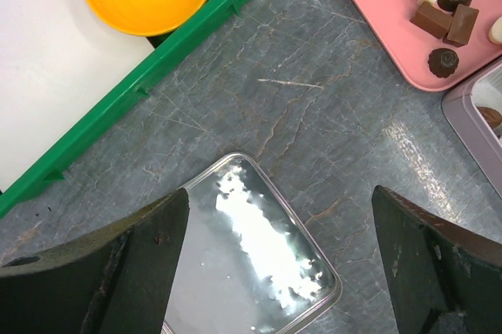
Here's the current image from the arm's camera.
> Is the lid near (254, 265) to the left or right of the gripper in the image?
[1] left [2] right
[1] left
> Relative to the tin near (488, 147), tell me if the lid near (254, 265) is right or left in the image.
[1] right [2] left
[2] left
> Down or up in the picture: which way must the lid near (254, 265) go to end up at the tin near (488, 147)?
[1] down [2] up
[2] up
> If the gripper were moved 150 mm forward, would its fingertips pass beyond the tin near (488, 147)?
[1] Yes [2] No
[1] Yes
